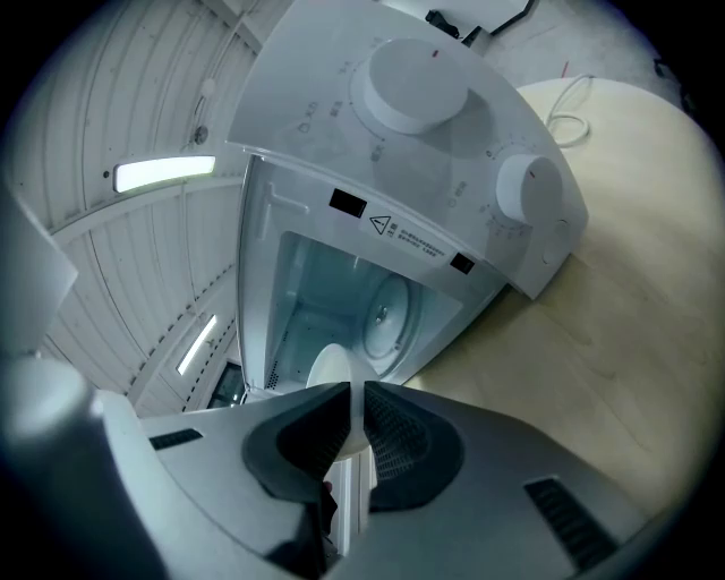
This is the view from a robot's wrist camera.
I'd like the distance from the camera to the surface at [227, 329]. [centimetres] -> 395.2 centimetres
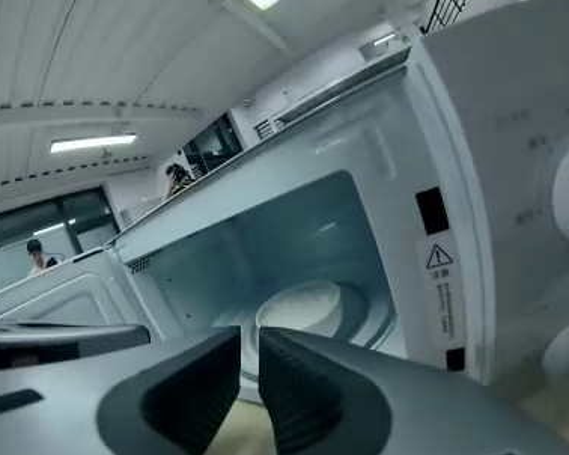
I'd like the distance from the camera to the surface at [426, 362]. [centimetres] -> 13.4 centimetres
